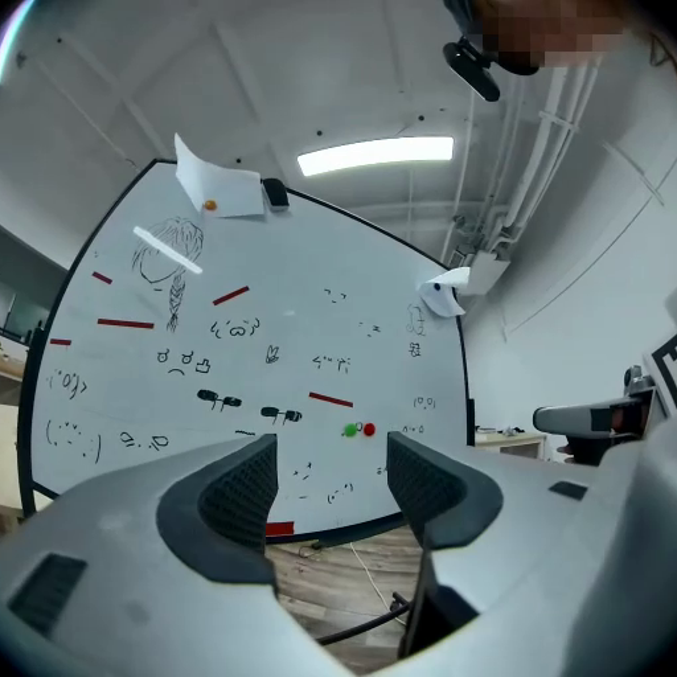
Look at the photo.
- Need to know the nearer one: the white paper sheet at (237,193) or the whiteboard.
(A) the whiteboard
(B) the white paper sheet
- A
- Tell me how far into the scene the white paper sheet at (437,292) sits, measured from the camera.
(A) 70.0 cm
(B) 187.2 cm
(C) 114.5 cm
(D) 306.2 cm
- A
